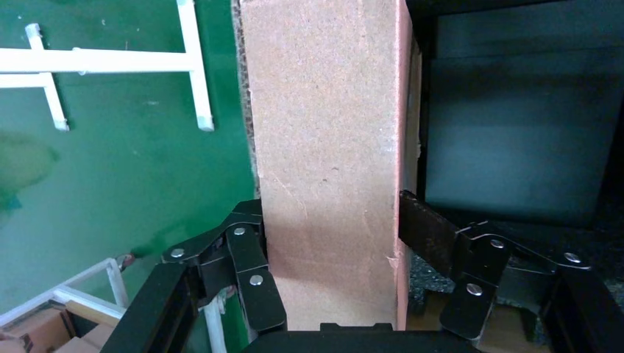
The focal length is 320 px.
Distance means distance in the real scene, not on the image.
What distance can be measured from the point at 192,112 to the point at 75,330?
114.6cm

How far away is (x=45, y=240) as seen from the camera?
2191 mm

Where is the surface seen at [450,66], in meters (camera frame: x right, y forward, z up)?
(0.150, 0.345, 0.124)

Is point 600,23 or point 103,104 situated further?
point 103,104

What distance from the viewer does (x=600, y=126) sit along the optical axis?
31.2 centimetres

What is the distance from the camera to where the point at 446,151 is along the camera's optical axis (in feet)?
1.250

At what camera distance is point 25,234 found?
2.197 metres

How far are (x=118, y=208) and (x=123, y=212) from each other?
39 mm

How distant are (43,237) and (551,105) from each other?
2849mm

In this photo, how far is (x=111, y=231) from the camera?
1.914 metres

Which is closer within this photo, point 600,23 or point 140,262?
point 600,23

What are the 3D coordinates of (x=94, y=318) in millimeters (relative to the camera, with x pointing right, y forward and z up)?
(-954, 1386, -603)

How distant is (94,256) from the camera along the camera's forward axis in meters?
2.120

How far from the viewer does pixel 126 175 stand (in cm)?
162.8

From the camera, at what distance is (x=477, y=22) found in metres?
0.318

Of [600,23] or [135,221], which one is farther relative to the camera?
[135,221]

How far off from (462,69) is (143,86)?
1338mm

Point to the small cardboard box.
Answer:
(331, 147)
